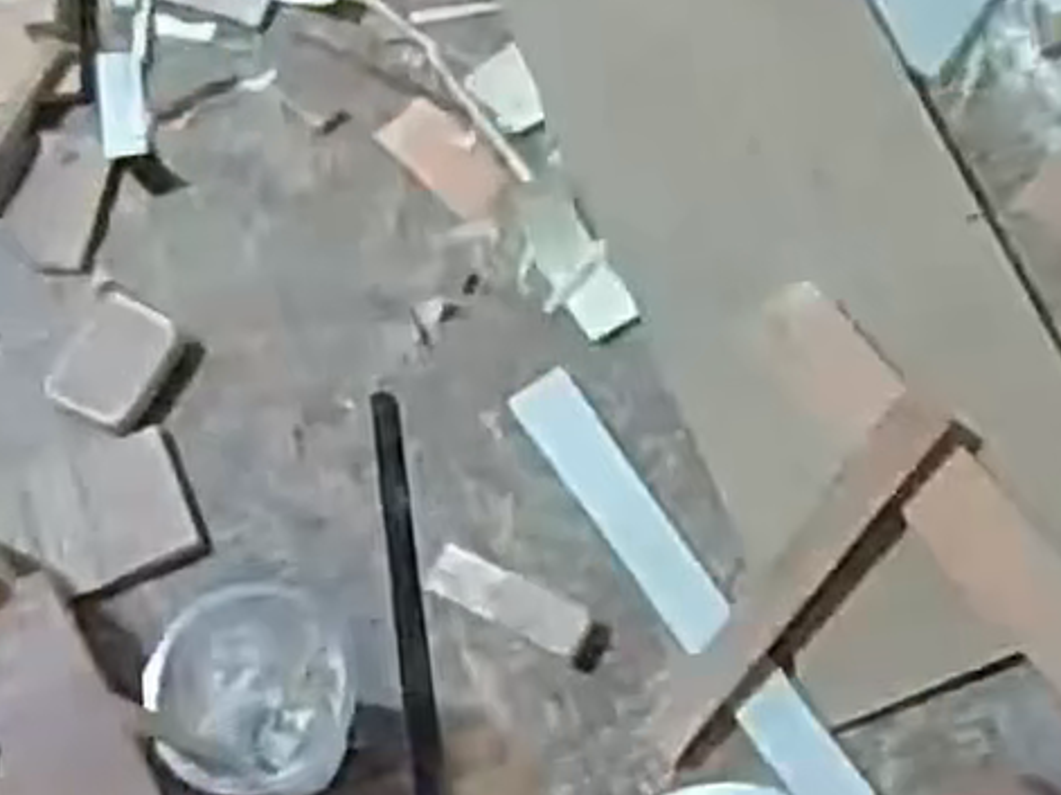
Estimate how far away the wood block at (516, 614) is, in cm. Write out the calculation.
Edge pixels: (434, 560), (606, 647)
Real size ≈ 7.7 cm
Size in the image = √((606 - 434)² + (647 - 560)²) = 193 px
Focal length ≈ 1690 px
Distance from the camera = focal length · real size / size in the image = 1690 · 7.7 / 193 = 67.4 cm
